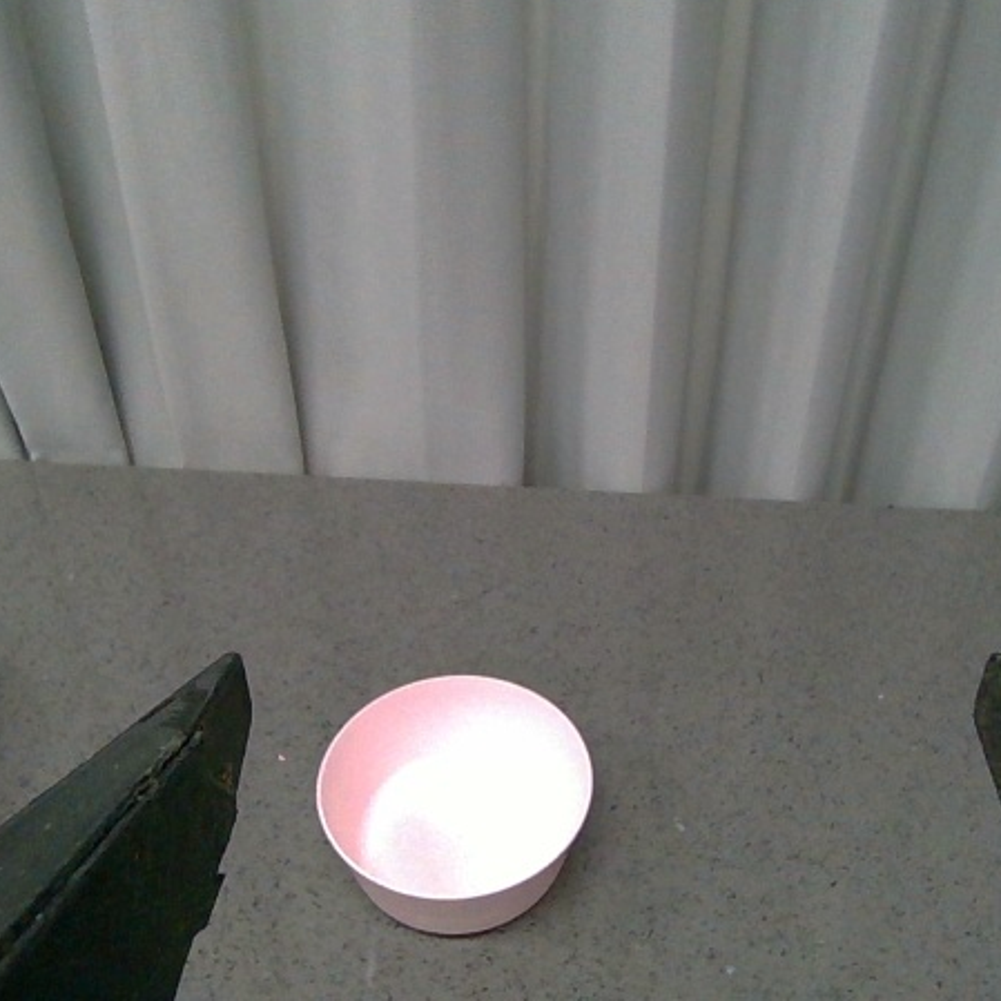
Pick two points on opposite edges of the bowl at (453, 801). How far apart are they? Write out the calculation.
Real size ~ 11.8 cm
Edge pixels: (389, 695), (535, 902)
Size in the image = sqrt((535 - 389)**2 + (902 - 695)**2) = 253 px
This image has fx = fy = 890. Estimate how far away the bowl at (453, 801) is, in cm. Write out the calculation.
Depth = focal length * real size / size in the image = 890 * 11.8 / 253 = 41.5 cm
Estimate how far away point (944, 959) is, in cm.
36.8
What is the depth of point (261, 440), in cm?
69.3
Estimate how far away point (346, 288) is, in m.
0.627
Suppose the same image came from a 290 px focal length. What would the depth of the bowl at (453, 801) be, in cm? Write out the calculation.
Depth = focal length * real size / size in the image = 290 * 11.8 / 253 = 13.5 cm
